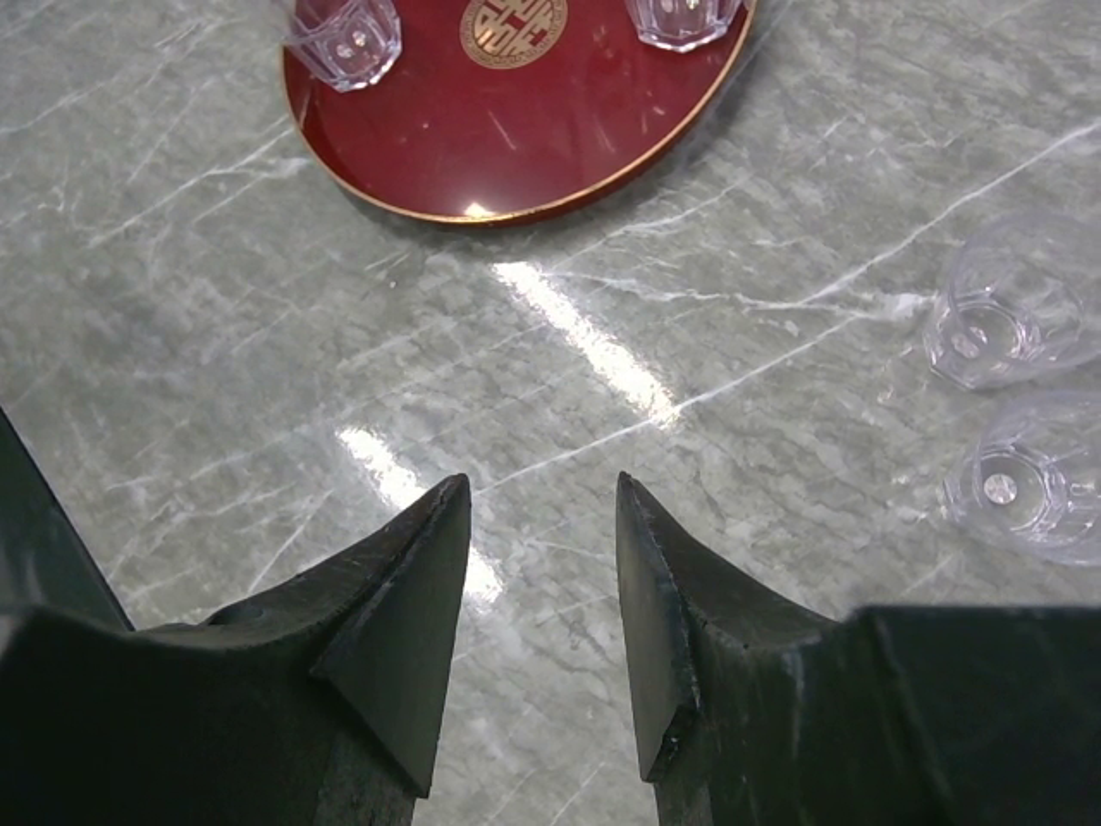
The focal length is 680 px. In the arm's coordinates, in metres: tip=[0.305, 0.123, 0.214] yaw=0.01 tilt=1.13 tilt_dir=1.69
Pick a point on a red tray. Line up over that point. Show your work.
Red tray: pixel (518, 129)
Where the gripper would land: (649, 541)
Offset right in the image: about -0.071 m
Offset up in the image: about 0.244 m
Image right, in the arm's axes = (cos(yaw), sin(yaw)) = (cos(0.01), sin(0.01)) = (1.000, 0.010)
Image up, in the arm's axes = (-sin(yaw), cos(yaw)) = (-0.010, 1.000)
Move = offset right * image right + offset up * image up = -0.071 * (1.000, 0.010) + 0.244 * (-0.010, 1.000) = (-0.073, 0.243) m
Goal = tip + move = (0.305, 0.123) + (-0.073, 0.243) = (0.232, 0.366) m
Distance to move = sqrt((-0.073)^2 + 0.243^2) = 0.254 m
Lined up before the move (within 0.02 m)? 0.254 >= 0.02, so no
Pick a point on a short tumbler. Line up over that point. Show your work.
Short tumbler: pixel (1022, 491)
Where the gripper would land: (649, 541)
Offset right in the image: about 0.171 m
Offset up in the image: about 0.020 m
Image right, in the arm's axes = (cos(yaw), sin(yaw)) = (cos(0.01), sin(0.01)) = (1.000, 0.010)
Image up, in the arm's axes = (-sin(yaw), cos(yaw)) = (-0.010, 1.000)
Move = offset right * image right + offset up * image up = 0.171 * (1.000, 0.010) + 0.020 * (-0.010, 1.000) = (0.171, 0.022) m
Goal = tip + move = (0.305, 0.123) + (0.171, 0.022) = (0.476, 0.145) m
Distance to move = sqrt(0.171^2 + 0.022^2) = 0.172 m
Lined up before the move (within 0.02 m)? 0.172 >= 0.02, so no
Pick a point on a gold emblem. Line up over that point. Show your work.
Gold emblem: pixel (506, 33)
Where the gripper would land: (649, 541)
Offset right in the image: about -0.080 m
Offset up in the image: about 0.315 m
Image right, in the arm's axes = (cos(yaw), sin(yaw)) = (cos(0.01), sin(0.01)) = (1.000, 0.010)
Image up, in the arm's axes = (-sin(yaw), cos(yaw)) = (-0.010, 1.000)
Move = offset right * image right + offset up * image up = -0.080 * (1.000, 0.010) + 0.315 * (-0.010, 1.000) = (-0.083, 0.314) m
Goal = tip + move = (0.305, 0.123) + (-0.083, 0.314) = (0.222, 0.437) m
Distance to move = sqrt((-0.083)^2 + 0.314^2) = 0.325 m
Lined up before the move (within 0.02 m)? 0.325 >= 0.02, so no
